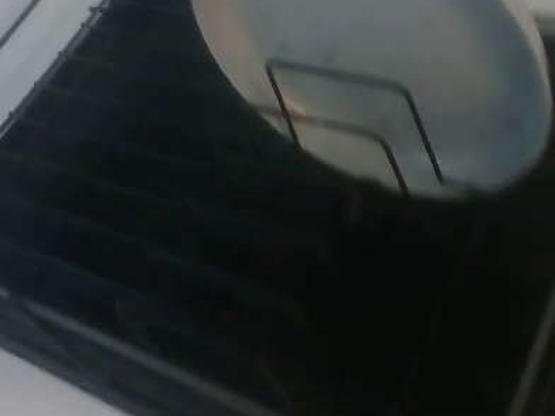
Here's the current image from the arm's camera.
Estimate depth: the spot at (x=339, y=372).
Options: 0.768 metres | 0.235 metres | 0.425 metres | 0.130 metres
0.425 metres
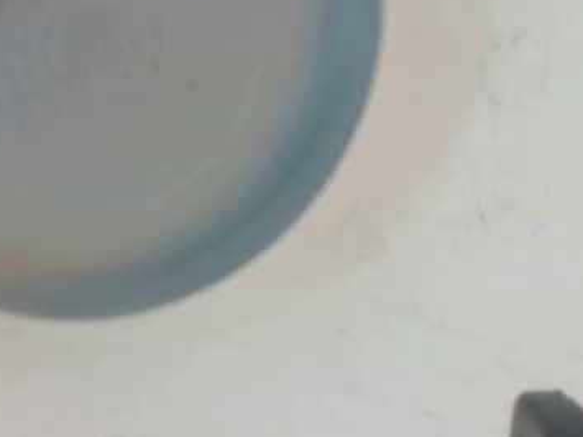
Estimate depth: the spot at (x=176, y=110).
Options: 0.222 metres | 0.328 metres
0.328 metres
